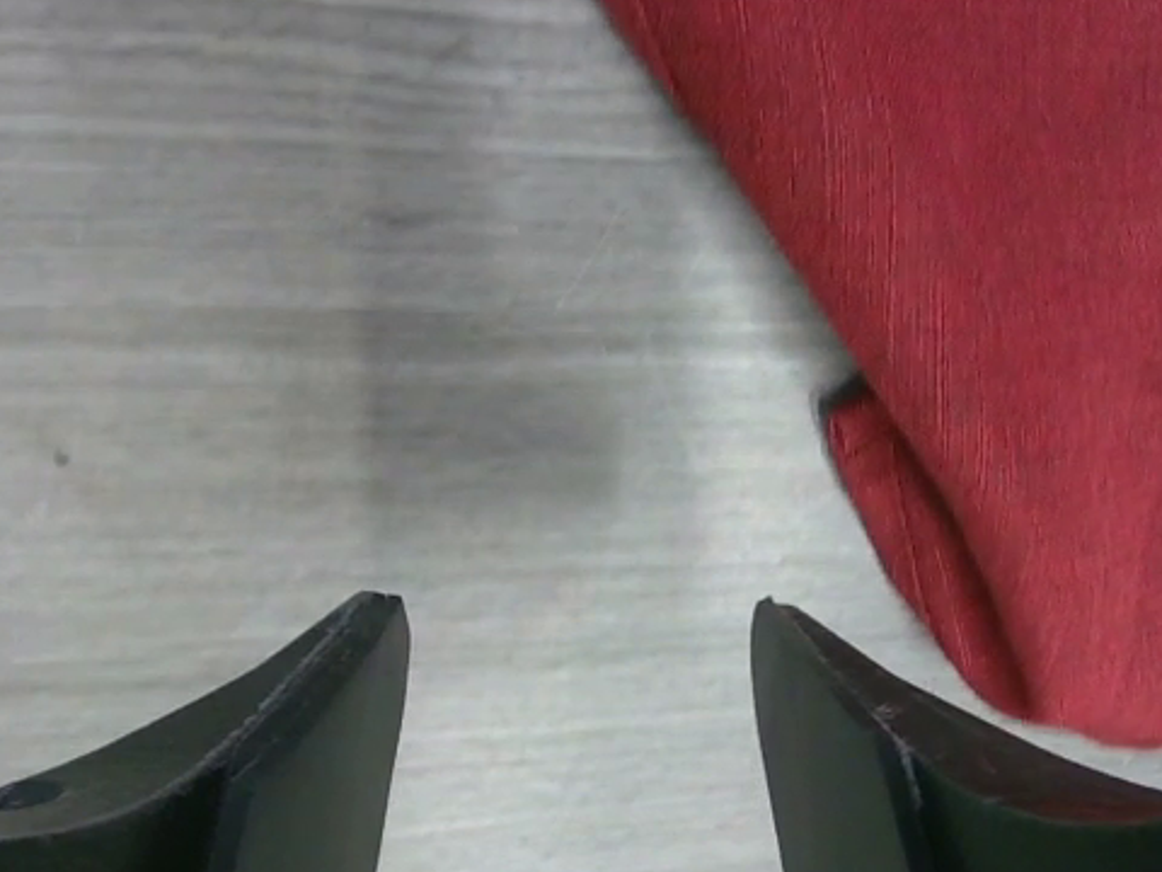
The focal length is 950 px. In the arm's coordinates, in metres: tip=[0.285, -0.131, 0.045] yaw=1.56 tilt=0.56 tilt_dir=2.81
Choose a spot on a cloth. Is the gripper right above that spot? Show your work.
Cloth: at (1056, 165)
Going straight down, the gripper lands at: (541, 543)
Offset right in the picture ≈ 0.095 m
Offset up in the picture ≈ 0.069 m
Picture right, in the arm's axes = (cos(yaw), sin(yaw)) = (cos(1.56), sin(1.56)) = (0.011, 1.000)
Picture up, in the arm's axes = (-sin(yaw), cos(yaw)) = (-1.000, 0.011)
Move = offset right * picture right + offset up * picture up = 0.095 * (0.011, 1.000) + 0.069 * (-1.000, 0.011) = (-0.068, 0.096) m
Goal = tip + move = (0.285, -0.131) + (-0.068, 0.096) = (0.217, -0.035) m
Distance to move = sqrt((-0.068)^2 + 0.096^2) = 0.118 m
Lined up (within 0.02 m)? 0.118 >= 0.02, so no
